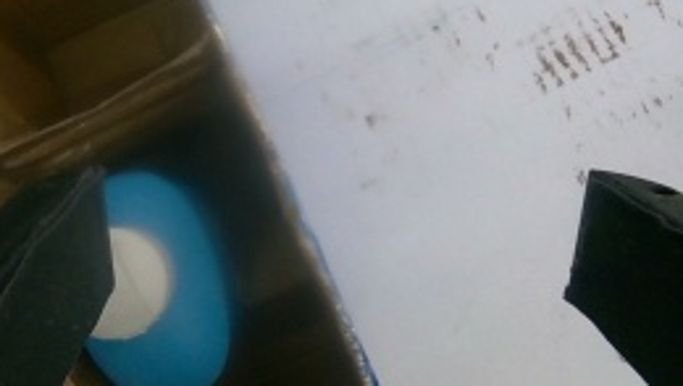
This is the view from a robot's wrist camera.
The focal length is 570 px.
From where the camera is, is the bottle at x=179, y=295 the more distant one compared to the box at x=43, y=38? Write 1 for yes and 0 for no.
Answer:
0
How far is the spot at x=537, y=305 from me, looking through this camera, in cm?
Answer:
About 38.5cm.
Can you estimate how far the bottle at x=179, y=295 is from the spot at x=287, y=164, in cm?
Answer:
About 18.8cm.
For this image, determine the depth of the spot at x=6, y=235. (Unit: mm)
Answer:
About 69mm.
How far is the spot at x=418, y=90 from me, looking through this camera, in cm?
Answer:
About 37.5cm.
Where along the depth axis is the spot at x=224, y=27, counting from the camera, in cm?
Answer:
About 35.8cm.
